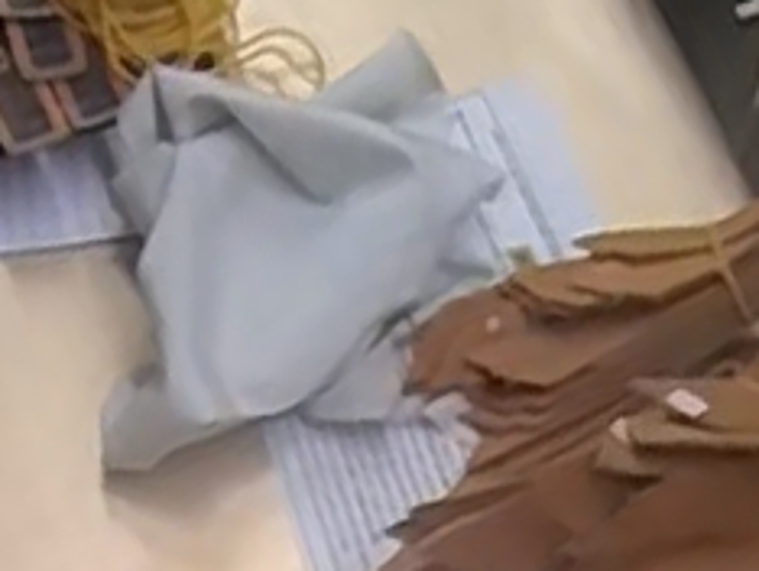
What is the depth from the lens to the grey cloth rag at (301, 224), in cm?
44.6
